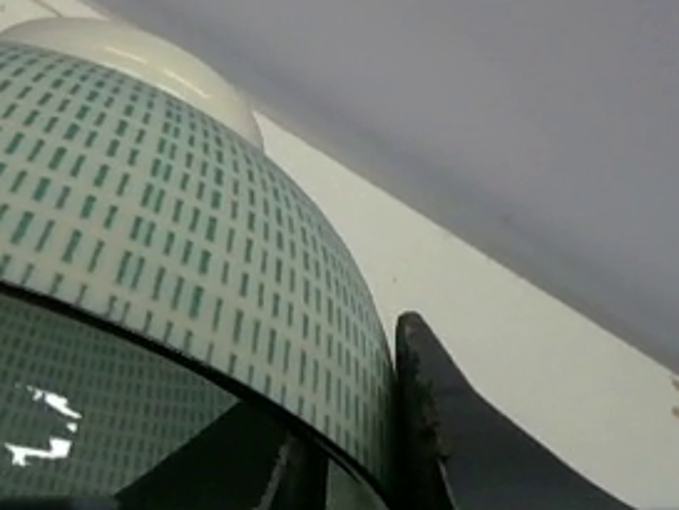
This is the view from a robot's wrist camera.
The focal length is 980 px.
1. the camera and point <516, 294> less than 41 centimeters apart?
No
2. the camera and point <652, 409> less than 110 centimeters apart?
Yes
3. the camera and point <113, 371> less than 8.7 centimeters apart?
No
